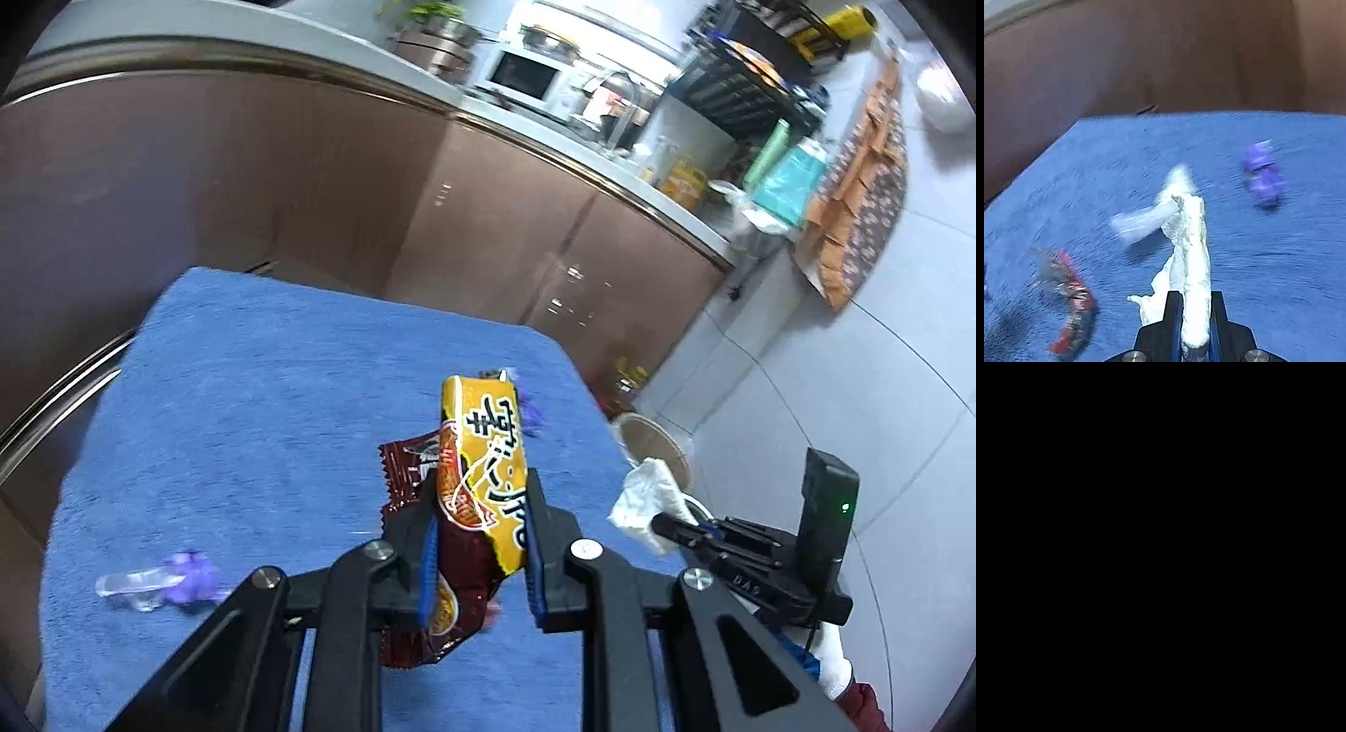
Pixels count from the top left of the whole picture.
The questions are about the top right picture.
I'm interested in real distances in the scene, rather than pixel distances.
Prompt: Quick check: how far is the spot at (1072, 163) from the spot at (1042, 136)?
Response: 17.8 cm.

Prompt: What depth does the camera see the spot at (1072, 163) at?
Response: 47.9 cm.

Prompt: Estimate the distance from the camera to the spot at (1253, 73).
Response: 84.4 cm.

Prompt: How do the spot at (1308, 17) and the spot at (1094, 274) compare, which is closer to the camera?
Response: The spot at (1094, 274).

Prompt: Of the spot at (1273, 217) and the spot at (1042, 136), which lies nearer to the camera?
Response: The spot at (1273, 217).

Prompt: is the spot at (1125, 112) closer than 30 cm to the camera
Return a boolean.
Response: False

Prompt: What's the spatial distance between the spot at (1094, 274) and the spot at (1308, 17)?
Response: 99.3 cm.

